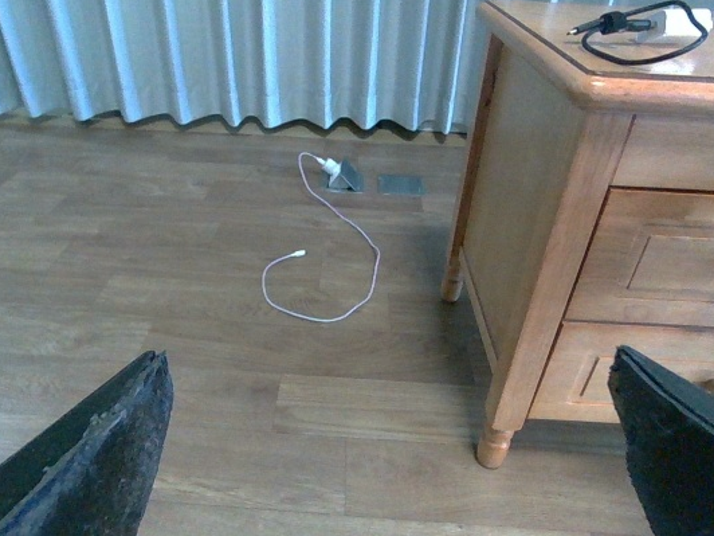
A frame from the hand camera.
[request] what is distance of the charger at (652,30) to the camera
(Unit: m)
[reply] approx. 0.49m
[request] For this image, determine the depth of the spot at pixel (75,135). (Unit: m)
[reply] approx. 1.63m
[request] How far does the camera sit from the spot at pixel (306,203)? (Unit: m)
[reply] approx. 1.34m
